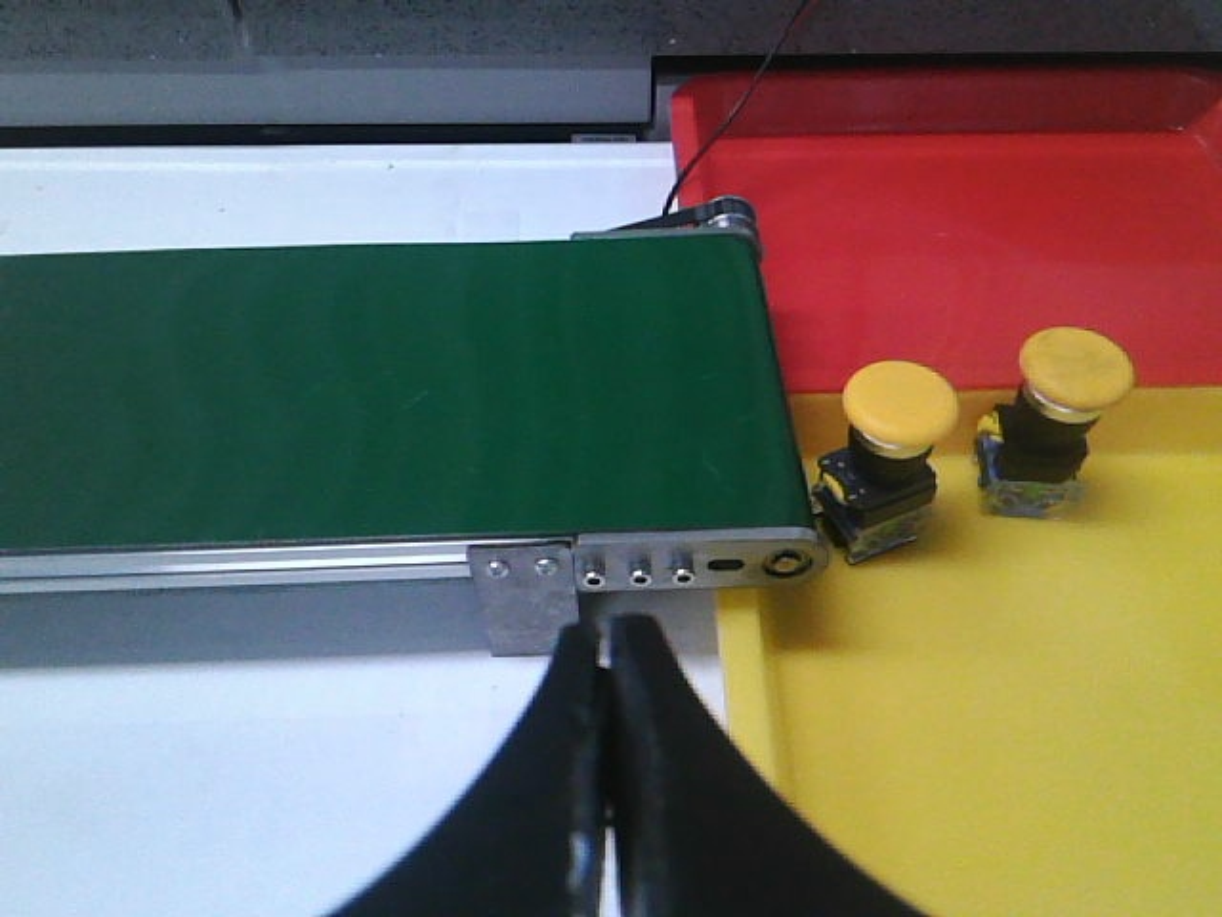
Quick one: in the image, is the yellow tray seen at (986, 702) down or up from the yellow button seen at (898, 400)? Down
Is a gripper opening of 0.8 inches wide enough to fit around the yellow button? Nope
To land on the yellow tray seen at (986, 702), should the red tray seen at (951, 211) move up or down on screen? Down
